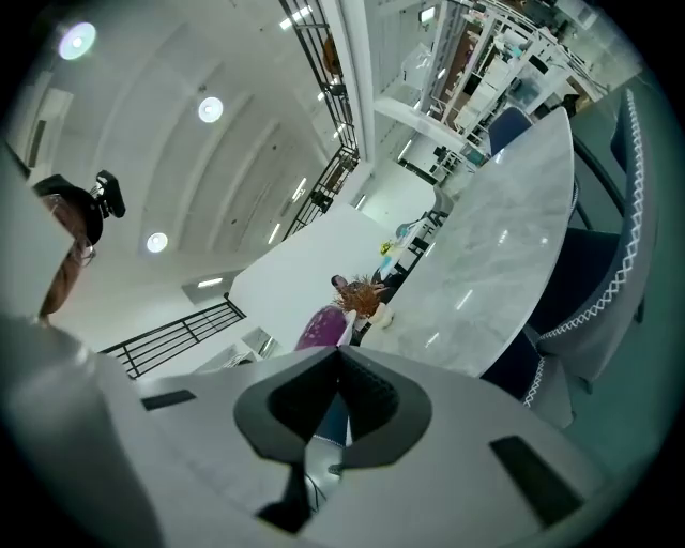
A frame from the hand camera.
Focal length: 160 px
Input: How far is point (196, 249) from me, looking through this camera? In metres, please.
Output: Depth: 5.27 metres.
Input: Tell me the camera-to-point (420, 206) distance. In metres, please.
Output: Somewhere near 5.68 metres.
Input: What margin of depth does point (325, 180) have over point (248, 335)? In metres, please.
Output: That's about 1.15 metres.
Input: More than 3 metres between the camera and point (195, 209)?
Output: yep
